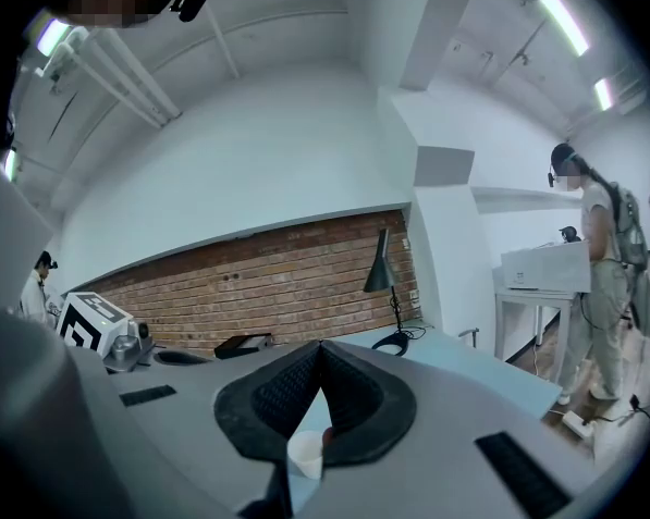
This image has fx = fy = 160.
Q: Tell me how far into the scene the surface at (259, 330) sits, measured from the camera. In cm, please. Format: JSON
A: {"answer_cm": 89.3}
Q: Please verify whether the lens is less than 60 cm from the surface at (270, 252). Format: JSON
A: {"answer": false}
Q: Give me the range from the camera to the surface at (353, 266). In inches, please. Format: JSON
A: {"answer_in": 36.7}
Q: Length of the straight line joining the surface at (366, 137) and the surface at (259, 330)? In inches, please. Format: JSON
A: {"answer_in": 52.9}
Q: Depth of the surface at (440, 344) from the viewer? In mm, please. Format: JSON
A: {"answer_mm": 550}
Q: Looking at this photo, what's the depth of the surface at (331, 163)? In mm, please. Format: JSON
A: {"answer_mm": 848}
